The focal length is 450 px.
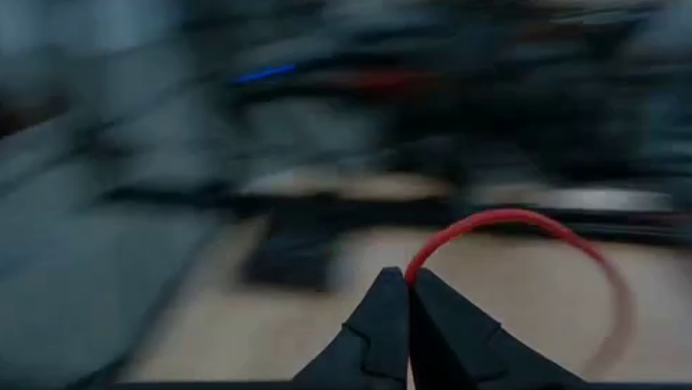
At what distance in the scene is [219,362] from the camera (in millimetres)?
522

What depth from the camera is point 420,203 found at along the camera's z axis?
822 millimetres

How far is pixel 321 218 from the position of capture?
775 millimetres

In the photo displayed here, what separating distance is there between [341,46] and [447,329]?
113.1 cm

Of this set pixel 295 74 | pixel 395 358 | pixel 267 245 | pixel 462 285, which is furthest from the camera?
pixel 295 74

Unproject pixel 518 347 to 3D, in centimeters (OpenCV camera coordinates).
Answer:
(2.5, 2.2, 6.5)

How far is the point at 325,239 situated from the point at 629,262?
47.5 centimetres

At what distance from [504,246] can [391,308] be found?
689mm

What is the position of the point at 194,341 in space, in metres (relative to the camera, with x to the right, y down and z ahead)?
(-0.184, 0.179, 0.551)

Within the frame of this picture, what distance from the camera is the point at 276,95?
1.16 meters

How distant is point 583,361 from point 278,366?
1.169 feet

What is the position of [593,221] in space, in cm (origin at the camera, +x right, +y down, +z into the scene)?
(42.6, 4.6, 75.9)

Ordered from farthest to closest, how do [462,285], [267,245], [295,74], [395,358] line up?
[295,74] > [267,245] > [462,285] > [395,358]

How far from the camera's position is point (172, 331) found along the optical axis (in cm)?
56.5

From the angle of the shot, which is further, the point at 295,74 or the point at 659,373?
the point at 295,74

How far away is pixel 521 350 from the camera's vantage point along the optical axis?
64 millimetres

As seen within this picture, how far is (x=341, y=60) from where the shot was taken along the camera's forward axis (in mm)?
1116

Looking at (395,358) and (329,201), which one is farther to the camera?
(329,201)

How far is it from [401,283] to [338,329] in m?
0.49

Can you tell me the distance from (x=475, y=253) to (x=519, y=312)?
0.452ft

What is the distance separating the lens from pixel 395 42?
1.10 metres

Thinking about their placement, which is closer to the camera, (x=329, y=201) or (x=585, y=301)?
(x=585, y=301)

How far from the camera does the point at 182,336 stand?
55.8cm
